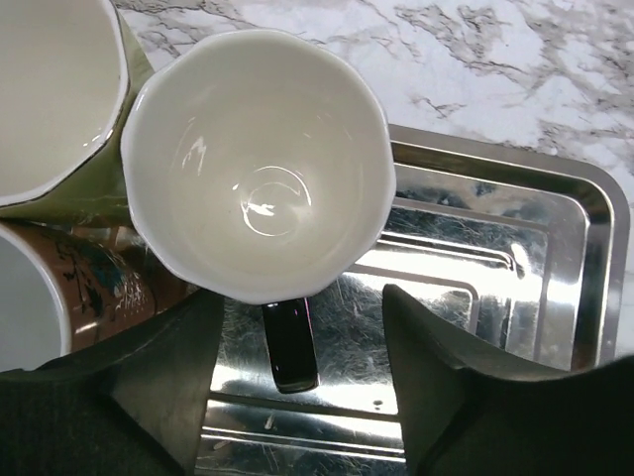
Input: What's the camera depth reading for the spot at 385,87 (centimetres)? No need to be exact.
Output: 24 centimeters.
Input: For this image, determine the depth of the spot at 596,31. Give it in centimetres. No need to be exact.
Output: 25 centimeters.
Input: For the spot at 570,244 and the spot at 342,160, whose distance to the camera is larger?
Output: The spot at 570,244.
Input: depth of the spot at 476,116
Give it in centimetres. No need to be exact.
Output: 24 centimeters.
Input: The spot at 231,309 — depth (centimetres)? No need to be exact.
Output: 23 centimeters.
